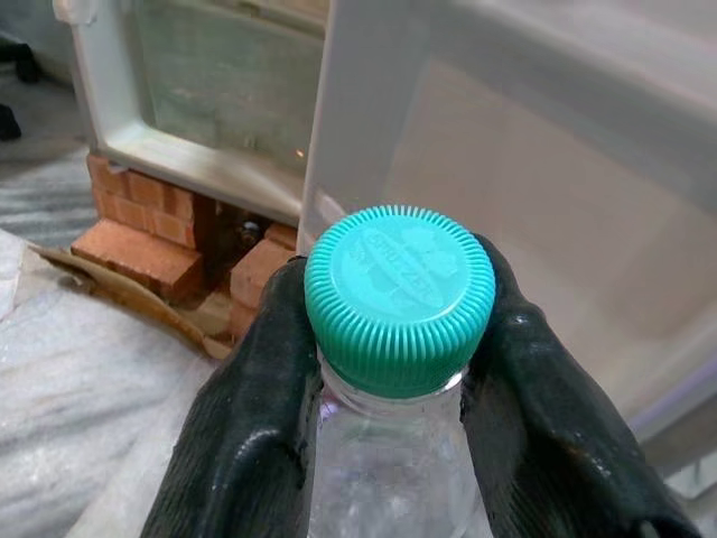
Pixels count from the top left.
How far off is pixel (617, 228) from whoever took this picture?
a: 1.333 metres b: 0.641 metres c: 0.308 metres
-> c
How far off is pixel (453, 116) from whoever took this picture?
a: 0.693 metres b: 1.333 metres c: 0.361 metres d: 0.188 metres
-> c
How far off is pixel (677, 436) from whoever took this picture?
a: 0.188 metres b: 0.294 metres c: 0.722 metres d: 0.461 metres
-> b
